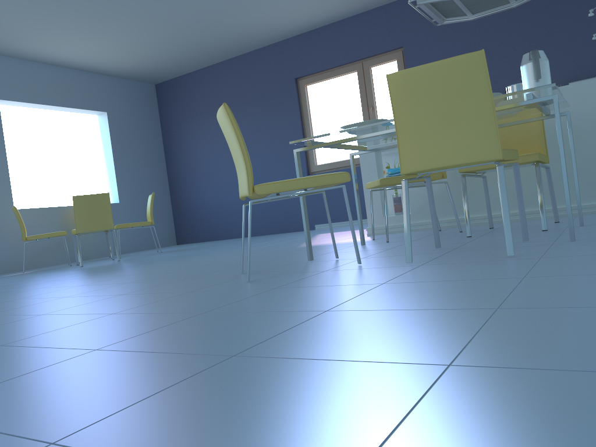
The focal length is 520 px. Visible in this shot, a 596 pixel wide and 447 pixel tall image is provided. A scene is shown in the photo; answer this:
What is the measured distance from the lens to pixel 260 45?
6.81 m

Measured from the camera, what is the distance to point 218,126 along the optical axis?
7.39m

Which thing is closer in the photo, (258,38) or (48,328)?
(48,328)

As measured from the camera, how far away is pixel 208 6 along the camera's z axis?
212 inches

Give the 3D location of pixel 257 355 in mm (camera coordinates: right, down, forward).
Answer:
(-71, 232, 910)

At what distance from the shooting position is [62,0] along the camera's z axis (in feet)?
15.8

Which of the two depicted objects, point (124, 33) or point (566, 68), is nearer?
point (566, 68)

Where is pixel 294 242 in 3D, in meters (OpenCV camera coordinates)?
(-0.03, 0.16, 4.31)

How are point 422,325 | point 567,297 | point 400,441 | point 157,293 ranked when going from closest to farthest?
point 400,441
point 422,325
point 567,297
point 157,293

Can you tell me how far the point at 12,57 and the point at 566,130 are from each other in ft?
19.5

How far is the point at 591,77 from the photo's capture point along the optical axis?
496 centimetres

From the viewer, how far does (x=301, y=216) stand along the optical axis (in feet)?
22.3

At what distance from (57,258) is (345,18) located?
4.55m

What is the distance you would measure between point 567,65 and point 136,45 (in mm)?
4767

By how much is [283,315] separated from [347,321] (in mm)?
216

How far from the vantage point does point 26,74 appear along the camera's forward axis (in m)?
6.21

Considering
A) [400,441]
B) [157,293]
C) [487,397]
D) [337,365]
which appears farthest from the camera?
[157,293]

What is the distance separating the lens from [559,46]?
5075mm

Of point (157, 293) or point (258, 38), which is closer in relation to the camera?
point (157, 293)

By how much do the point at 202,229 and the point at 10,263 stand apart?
2651mm

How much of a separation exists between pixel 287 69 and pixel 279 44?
0.35m

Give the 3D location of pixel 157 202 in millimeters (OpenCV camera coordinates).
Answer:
(-2115, -320, 7766)

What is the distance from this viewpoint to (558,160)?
3.20 m
